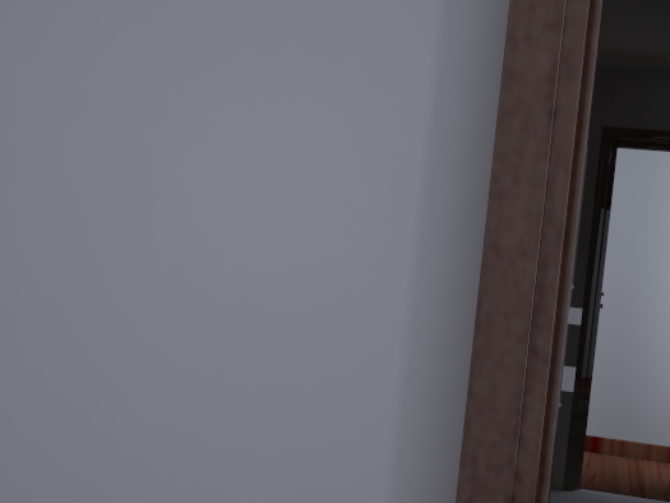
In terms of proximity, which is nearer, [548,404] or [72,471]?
[548,404]

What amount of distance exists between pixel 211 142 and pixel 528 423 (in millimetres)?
477

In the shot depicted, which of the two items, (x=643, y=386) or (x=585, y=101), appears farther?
(x=643, y=386)

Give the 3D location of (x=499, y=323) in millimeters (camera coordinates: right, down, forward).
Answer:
(169, 74, 1166)

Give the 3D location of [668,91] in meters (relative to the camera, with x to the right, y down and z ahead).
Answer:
(1.09, -0.52, 3.72)

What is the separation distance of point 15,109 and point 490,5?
0.58 meters

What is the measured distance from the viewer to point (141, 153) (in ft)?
4.34

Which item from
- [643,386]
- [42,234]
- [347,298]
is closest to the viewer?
[347,298]

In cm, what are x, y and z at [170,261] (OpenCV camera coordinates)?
(-19, 1, 131)

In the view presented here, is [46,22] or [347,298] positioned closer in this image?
[347,298]

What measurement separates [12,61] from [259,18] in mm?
314

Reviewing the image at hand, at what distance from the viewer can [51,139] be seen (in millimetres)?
1350

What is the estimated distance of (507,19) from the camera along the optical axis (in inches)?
48.4

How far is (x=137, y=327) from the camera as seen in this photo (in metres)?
1.32

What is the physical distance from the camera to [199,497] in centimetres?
129

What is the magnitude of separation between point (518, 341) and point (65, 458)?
56 centimetres

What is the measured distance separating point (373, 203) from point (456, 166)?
0.33ft

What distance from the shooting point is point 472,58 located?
1236 mm

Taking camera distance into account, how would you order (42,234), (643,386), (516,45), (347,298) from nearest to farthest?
1. (516,45)
2. (347,298)
3. (42,234)
4. (643,386)

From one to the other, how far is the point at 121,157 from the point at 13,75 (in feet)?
0.58

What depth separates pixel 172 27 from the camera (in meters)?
1.32

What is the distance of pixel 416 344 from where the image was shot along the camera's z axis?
124 cm

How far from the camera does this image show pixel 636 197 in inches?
147
